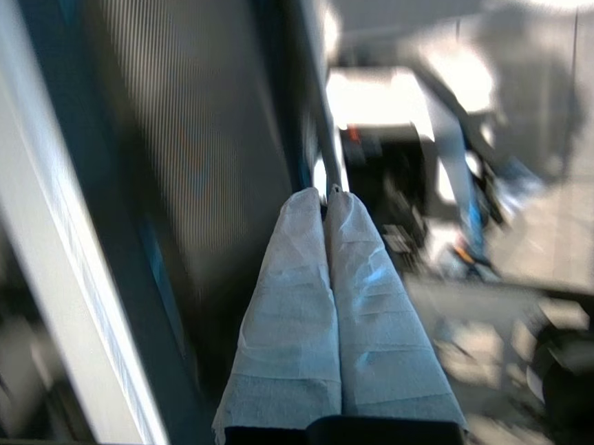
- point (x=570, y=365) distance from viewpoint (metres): 0.364
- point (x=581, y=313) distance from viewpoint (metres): 0.395
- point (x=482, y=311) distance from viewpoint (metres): 0.421
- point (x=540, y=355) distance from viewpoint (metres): 0.396
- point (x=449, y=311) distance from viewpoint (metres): 0.431
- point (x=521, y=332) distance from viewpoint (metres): 0.414
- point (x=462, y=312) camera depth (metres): 0.428
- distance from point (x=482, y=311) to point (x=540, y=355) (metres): 0.058
